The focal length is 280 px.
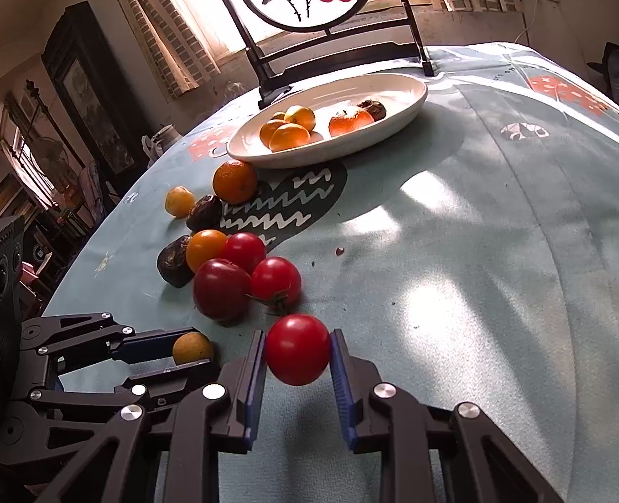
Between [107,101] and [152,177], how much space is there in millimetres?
1313

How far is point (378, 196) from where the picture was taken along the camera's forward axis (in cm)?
20.4

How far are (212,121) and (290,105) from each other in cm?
33.8

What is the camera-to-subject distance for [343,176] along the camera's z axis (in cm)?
23.9

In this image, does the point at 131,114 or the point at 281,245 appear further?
the point at 131,114

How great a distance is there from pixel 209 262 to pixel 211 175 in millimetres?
247

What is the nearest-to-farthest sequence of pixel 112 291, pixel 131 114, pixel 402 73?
pixel 112 291
pixel 402 73
pixel 131 114

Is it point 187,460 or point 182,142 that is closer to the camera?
point 187,460

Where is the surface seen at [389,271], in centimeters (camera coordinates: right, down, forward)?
(4.6, 1.1, 15.6)

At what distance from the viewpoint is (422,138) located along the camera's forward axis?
23.7cm

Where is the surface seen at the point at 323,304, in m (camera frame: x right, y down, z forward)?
(0.008, 0.031, 0.160)

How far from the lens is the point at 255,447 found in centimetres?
11.0

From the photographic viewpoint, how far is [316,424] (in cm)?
11.0

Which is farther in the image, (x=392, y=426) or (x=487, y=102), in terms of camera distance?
(x=487, y=102)

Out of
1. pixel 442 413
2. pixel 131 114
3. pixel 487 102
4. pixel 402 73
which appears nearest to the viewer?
pixel 442 413

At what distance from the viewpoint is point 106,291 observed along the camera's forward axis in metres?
0.28

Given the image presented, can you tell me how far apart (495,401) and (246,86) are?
1451 mm

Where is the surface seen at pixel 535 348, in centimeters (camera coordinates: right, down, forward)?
(10.0, 4.1, 8.8)

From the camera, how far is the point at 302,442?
105mm

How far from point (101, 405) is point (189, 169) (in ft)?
1.38

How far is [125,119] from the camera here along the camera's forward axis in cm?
126.8

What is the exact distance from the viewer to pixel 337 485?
0.08 metres

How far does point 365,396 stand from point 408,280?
0.08m
